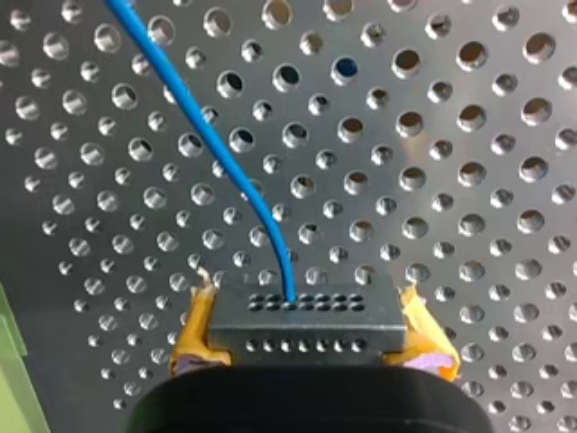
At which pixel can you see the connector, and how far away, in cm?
(307, 320), 11.2 cm

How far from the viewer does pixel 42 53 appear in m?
0.20

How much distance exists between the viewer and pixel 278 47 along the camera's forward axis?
0.599 feet

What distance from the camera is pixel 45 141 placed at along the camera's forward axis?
213 mm

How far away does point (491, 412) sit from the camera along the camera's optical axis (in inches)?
9.35

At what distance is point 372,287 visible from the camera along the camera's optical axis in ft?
0.41

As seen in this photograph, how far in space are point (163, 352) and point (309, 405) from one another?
0.20 m

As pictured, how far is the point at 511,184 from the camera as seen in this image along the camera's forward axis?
19.0 cm

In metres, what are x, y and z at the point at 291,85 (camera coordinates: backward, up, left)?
(-0.189, 0.045, -0.001)

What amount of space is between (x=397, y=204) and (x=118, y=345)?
5.83 inches

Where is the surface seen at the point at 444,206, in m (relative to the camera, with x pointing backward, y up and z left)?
(-0.200, 0.004, -0.058)

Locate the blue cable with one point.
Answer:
(208,127)

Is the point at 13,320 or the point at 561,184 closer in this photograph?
the point at 561,184

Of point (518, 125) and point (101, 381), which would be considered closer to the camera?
point (518, 125)

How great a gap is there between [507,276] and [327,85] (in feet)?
0.33

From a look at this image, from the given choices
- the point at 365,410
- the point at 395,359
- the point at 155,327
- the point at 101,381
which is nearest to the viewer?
the point at 365,410

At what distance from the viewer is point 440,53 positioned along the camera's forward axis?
0.574 ft

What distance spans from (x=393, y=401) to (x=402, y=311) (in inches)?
1.83

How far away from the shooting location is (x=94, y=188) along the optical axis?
0.22 meters
